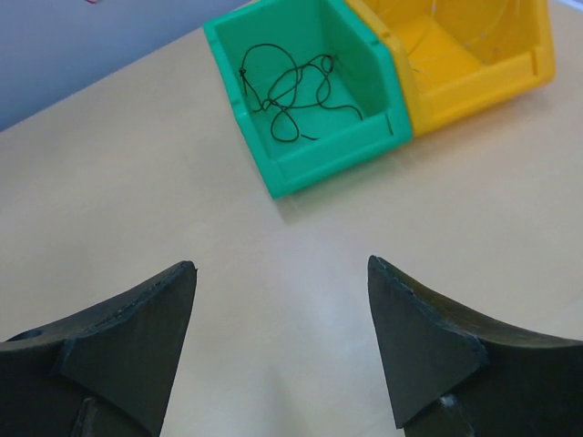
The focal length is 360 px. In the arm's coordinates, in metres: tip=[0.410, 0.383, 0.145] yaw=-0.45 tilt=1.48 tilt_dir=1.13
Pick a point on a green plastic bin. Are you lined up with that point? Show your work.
Green plastic bin: at (311, 27)
Where the gripper would land if it went straight down: (319, 344)
Offset right in the picture ≈ 0.016 m, after correcting for the viewing angle (in raw pixels, the point is left of the landing spot)
Offset up in the picture ≈ 0.290 m
Picture right, in the arm's axes = (cos(yaw), sin(yaw)) = (cos(-0.45), sin(-0.45)) = (0.900, -0.435)
Picture up, in the arm's axes = (-sin(yaw), cos(yaw)) = (0.435, 0.900)
Move = offset right × picture right + offset up × picture up = 0.016 × (0.900, -0.435) + 0.290 × (0.435, 0.900) = (0.141, 0.254) m
Target = tip + move = (0.410, 0.383) + (0.141, 0.254) = (0.551, 0.637) m
Length of the move = √(0.141² + 0.254²) = 0.291 m
Lined up (within 0.02 m)? 0.291 ≥ 0.02, so no
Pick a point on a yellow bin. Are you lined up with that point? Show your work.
Yellow bin: at (466, 55)
Where the gripper would land if it went straight down: (319, 344)
Offset right in the picture ≈ 0.159 m
Offset up in the picture ≈ 0.253 m
Picture right, in the arm's axes = (cos(yaw), sin(yaw)) = (cos(-0.45), sin(-0.45)) = (0.900, -0.435)
Picture up, in the arm's axes = (-sin(yaw), cos(yaw)) = (0.435, 0.900)
Move = offset right × picture right + offset up × picture up = 0.159 × (0.900, -0.435) + 0.253 × (0.435, 0.900) = (0.253, 0.159) m
Target = tip + move = (0.410, 0.383) + (0.253, 0.159) = (0.663, 0.542) m
Length of the move = √(0.253² + 0.159²) = 0.299 m
Lined up (within 0.02 m)? 0.299 ≥ 0.02, so no
